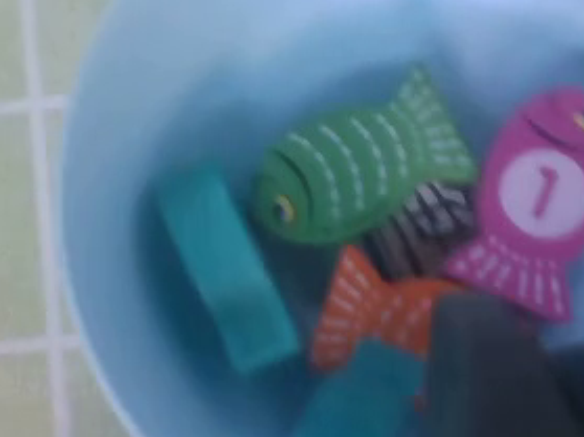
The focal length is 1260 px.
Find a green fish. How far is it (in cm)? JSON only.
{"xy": [344, 170], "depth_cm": 23.3}
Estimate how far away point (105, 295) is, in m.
0.217
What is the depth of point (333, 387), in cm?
21.8
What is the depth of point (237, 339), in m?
0.225
